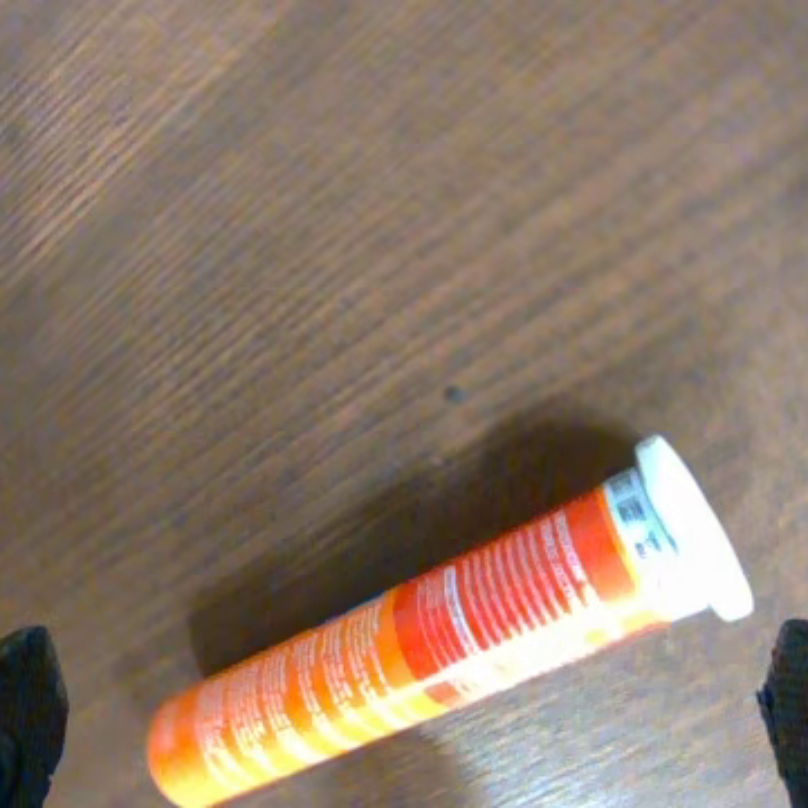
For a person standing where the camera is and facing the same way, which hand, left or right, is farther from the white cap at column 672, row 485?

left

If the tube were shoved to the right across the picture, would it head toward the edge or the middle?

the edge

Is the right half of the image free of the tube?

no

